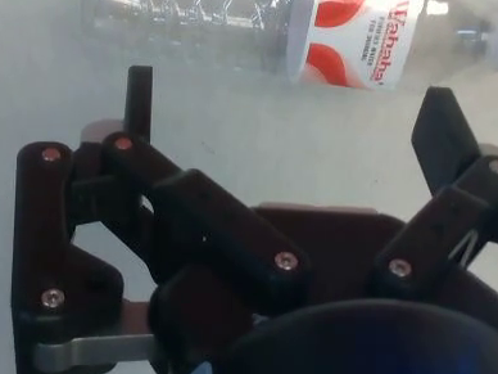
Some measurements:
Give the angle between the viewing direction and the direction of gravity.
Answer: 34 degrees.
